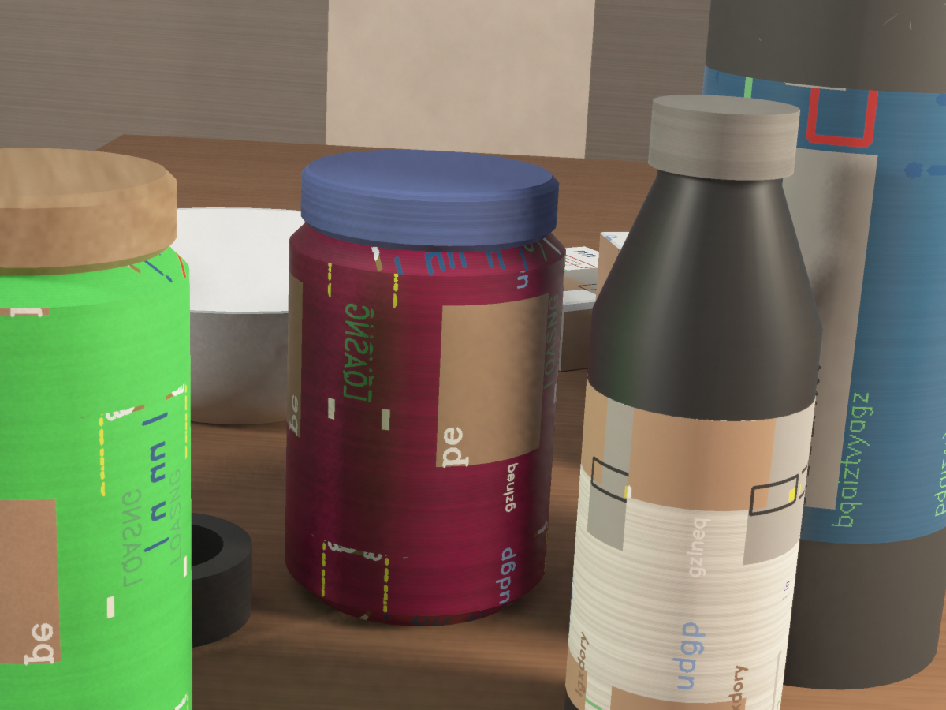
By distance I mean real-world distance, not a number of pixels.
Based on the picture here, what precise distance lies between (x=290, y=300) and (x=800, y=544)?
146 millimetres

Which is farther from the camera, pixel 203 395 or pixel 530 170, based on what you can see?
pixel 203 395

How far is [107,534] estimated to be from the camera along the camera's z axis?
0.303m

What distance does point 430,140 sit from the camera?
6.456ft

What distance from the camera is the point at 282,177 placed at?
1.049 m

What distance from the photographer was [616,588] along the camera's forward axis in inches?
13.02

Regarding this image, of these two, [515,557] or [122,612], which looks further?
[515,557]

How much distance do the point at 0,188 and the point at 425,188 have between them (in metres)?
0.124

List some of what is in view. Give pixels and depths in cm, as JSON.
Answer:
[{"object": "bottle", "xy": [697, 425], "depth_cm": 31.3}]

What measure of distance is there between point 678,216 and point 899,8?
0.079m

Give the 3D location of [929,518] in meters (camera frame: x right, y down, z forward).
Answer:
(0.114, 0.041, 0.387)

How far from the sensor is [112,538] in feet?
0.997

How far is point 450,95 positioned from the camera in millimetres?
1951

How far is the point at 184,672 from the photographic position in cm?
33.3

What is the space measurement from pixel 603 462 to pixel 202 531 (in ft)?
0.470

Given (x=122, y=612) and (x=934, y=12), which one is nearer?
(x=122, y=612)

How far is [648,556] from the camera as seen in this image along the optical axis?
1.064 ft

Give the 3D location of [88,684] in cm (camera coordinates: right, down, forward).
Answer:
(-7.6, 6.6, 30.9)
